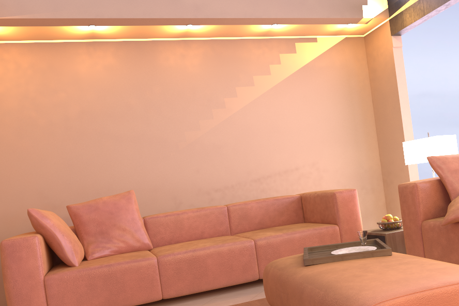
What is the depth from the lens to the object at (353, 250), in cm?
243.3
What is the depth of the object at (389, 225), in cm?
396.5
